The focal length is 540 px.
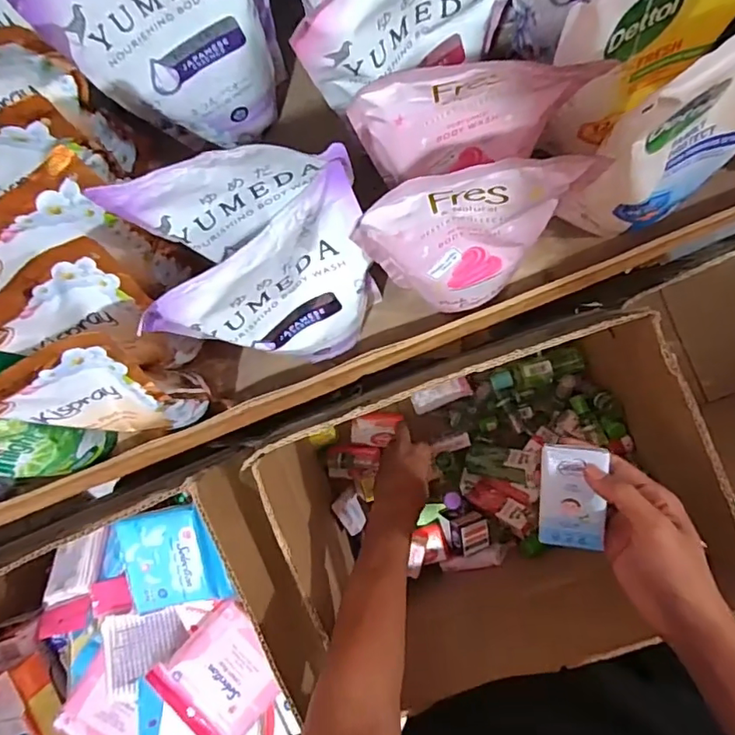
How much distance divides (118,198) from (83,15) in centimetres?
12.8

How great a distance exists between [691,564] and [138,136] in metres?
0.533

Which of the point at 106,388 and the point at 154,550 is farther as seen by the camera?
the point at 154,550

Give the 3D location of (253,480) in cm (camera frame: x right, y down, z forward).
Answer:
(-10.2, 10.1, 48.0)

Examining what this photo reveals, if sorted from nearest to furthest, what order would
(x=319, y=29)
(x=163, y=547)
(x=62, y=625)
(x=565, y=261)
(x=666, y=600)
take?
(x=319, y=29), (x=666, y=600), (x=565, y=261), (x=163, y=547), (x=62, y=625)

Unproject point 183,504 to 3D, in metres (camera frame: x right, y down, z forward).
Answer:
(-0.169, 0.126, 0.492)

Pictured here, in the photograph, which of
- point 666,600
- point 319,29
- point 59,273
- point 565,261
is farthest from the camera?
point 565,261

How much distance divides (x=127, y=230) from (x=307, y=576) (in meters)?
0.338

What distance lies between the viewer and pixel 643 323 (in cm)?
45.5

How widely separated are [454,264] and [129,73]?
0.247 m

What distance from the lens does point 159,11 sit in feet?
1.081

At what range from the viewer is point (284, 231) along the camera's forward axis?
0.899ft

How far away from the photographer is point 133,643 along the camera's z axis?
0.522m

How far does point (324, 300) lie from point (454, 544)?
467mm

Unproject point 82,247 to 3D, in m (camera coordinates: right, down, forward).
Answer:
(-0.155, -0.065, 0.291)

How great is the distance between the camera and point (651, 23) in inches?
11.62

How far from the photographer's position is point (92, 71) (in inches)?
13.33

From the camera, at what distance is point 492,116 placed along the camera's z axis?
324 mm

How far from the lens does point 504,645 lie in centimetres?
65.2

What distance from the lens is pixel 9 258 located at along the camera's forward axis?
1.037 ft

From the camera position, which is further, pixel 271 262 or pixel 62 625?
pixel 62 625

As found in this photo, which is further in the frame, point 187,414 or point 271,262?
point 187,414

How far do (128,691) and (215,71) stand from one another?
1.770 ft
